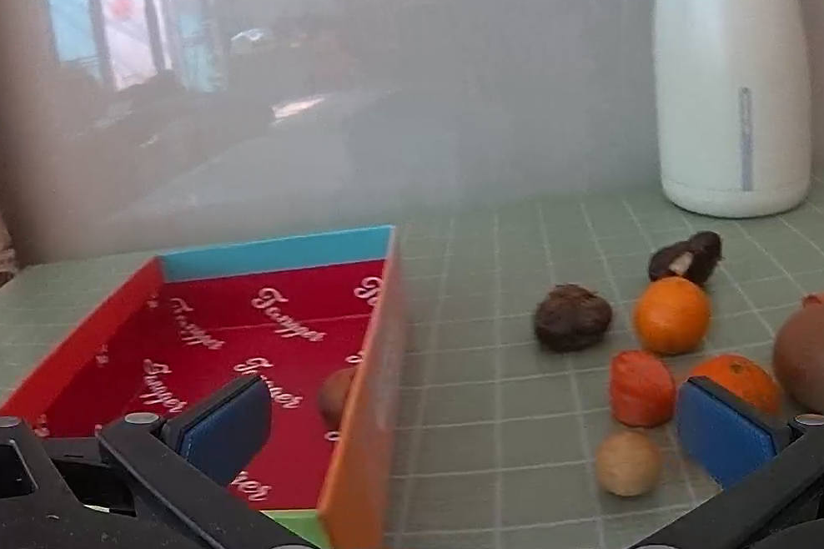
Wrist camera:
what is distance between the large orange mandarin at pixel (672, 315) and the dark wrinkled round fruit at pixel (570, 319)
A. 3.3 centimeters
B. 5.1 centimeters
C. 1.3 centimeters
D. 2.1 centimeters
B
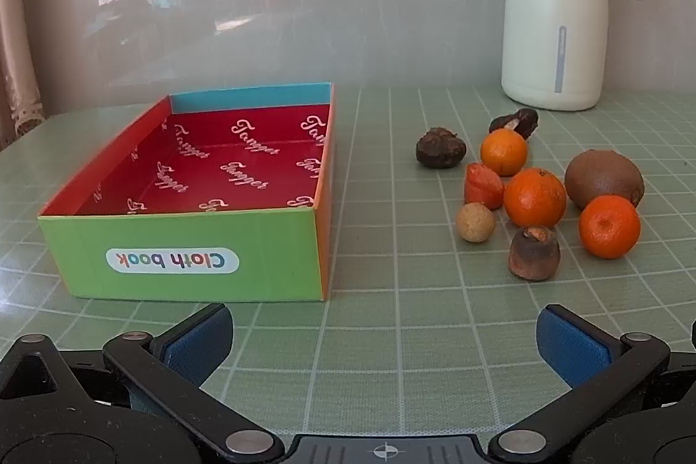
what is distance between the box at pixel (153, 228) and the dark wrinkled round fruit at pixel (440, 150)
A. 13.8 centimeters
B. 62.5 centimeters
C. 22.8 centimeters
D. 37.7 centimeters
C
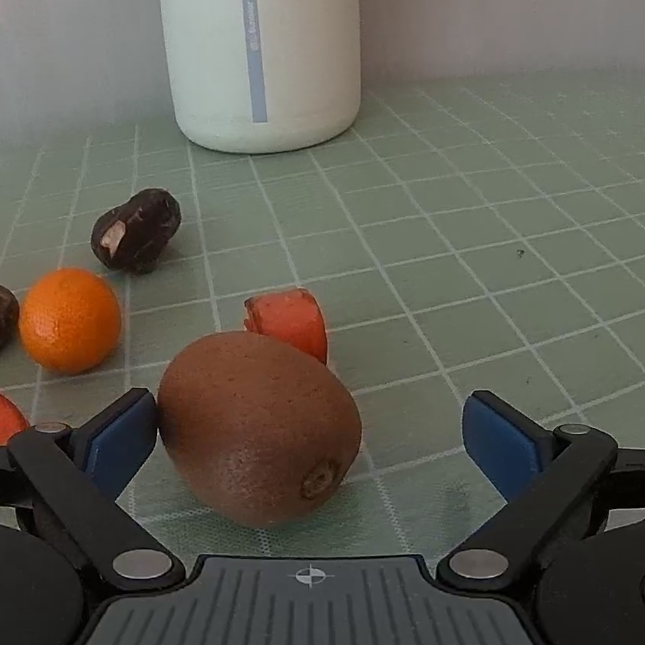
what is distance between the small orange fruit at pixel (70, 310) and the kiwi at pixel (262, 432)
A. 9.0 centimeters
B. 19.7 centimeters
A
